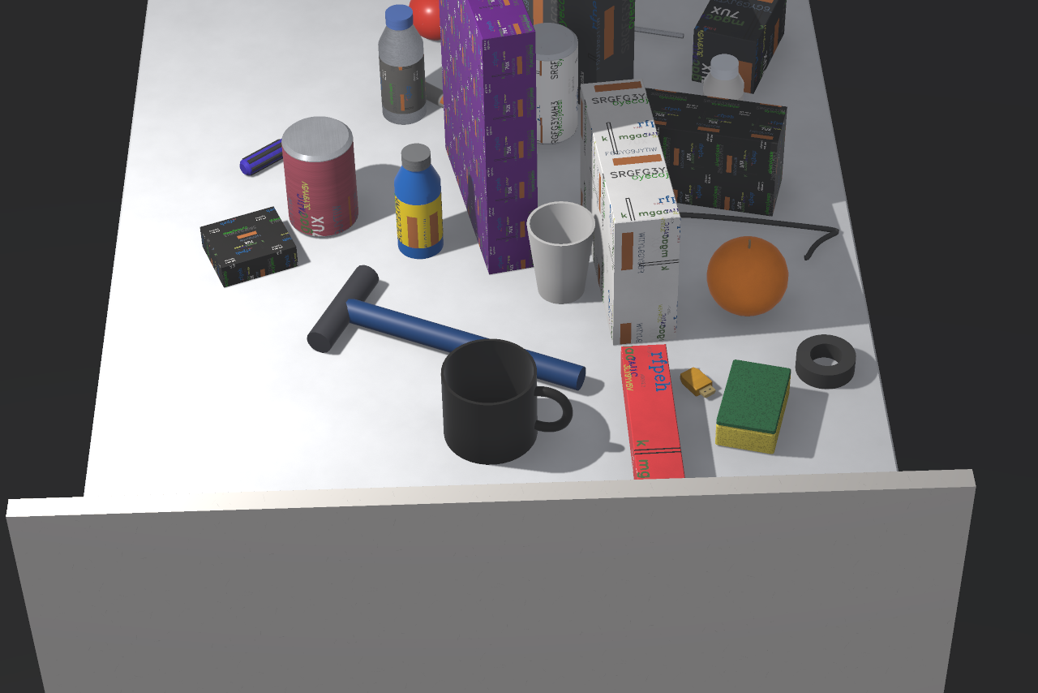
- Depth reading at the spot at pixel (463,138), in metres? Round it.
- 2.7 m
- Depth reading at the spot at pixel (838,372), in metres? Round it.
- 2.5 m
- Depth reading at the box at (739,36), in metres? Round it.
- 2.8 m
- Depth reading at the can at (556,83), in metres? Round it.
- 2.7 m
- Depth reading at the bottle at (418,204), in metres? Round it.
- 2.6 m
